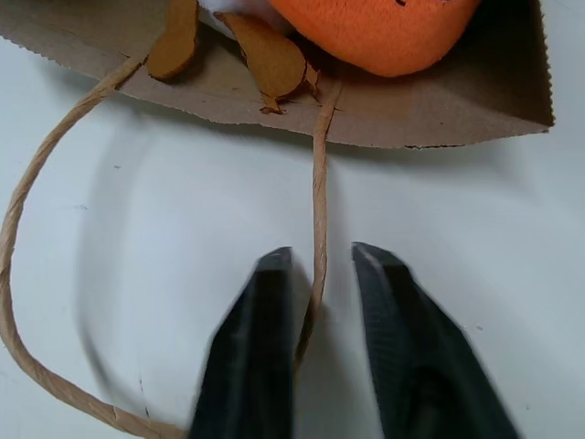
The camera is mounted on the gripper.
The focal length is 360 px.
### I'd like the distance from the camera to the point at (183, 310). Use centimetres.
11.0 cm

### What's the range from the camera to the point at (117, 19)? Use centimetres.
13.5 cm

### The point at (324, 251) to the point at (183, 310), how far? Use centimetres.
4.7 cm

### What is the distance between the camera and the point at (117, 241)? Use centimetres.
11.9 cm

### Camera distance of the point at (211, 118)? Use centimetres.
12.1 cm

### How far off is the point at (324, 251) from whoever took this picture? Use centimetres.
10.8 cm

### What's the camera's distance to the point at (87, 214)? Use centimetres.
12.0 cm

### The point at (88, 221) — depth? Use centimetres.
12.0 cm

